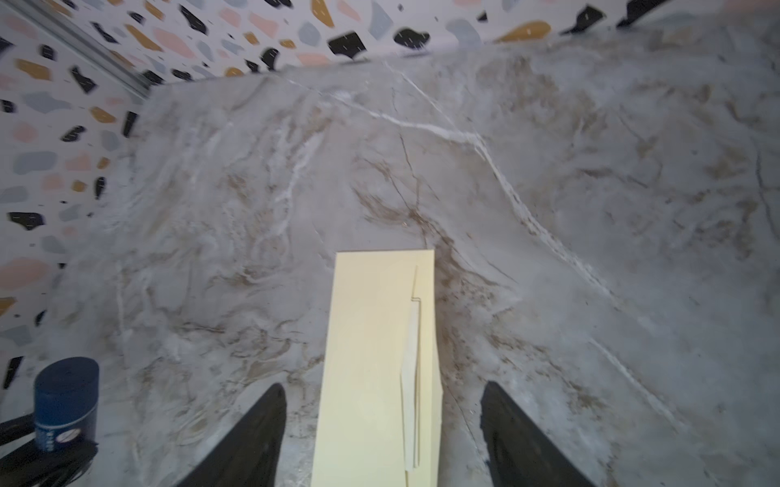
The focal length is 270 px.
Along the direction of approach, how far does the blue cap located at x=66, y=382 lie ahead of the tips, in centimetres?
4.8 centimetres
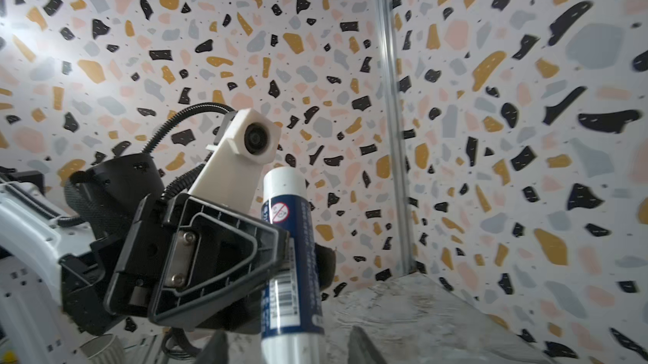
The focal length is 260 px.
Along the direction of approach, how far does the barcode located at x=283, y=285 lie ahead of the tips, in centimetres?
1.4 centimetres
